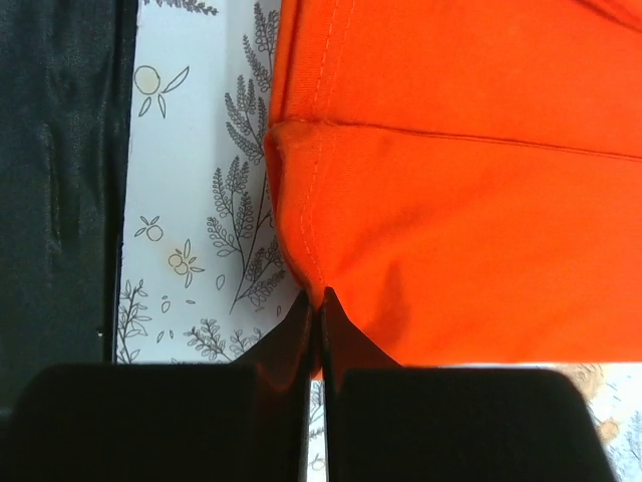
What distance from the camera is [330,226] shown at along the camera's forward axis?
0.493 feet

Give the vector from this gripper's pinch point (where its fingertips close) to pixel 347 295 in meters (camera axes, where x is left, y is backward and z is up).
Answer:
(-0.012, -0.012, -0.001)

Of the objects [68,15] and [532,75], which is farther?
[532,75]

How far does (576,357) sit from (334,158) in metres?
0.166

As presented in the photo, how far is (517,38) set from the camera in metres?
0.141

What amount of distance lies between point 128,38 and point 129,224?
0.061m

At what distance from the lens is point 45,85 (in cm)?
12.1

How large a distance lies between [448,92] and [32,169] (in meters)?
0.146

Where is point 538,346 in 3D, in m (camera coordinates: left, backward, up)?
(-0.107, -0.193, -0.050)

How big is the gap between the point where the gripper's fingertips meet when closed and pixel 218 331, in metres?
0.047

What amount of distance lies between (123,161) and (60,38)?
0.039 m

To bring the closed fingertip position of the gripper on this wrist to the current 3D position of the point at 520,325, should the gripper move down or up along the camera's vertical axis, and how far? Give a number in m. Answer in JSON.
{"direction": "down", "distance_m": 0.019}

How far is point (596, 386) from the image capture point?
0.223 metres

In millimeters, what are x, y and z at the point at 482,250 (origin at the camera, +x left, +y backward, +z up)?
(-69, -169, -2)

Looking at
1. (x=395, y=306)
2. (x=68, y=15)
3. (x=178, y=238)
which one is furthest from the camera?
(x=395, y=306)

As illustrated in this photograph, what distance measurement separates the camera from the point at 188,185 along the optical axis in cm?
14.0

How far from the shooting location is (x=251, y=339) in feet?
0.552

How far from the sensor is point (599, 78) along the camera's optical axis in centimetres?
15.3

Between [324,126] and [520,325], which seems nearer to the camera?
[324,126]

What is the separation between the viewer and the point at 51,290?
14.4 centimetres

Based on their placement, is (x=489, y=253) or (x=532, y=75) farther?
(x=489, y=253)

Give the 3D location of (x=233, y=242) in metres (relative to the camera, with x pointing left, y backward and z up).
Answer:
(0.034, -0.151, 0.001)

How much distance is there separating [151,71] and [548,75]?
14.3 cm

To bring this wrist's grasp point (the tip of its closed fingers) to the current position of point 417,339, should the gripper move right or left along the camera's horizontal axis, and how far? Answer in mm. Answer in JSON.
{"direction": "right", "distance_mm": 45}

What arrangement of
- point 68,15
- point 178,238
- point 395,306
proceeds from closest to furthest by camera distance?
1. point 68,15
2. point 178,238
3. point 395,306

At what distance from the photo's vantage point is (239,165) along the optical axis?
0.141 metres

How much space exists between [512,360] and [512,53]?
13.8 cm
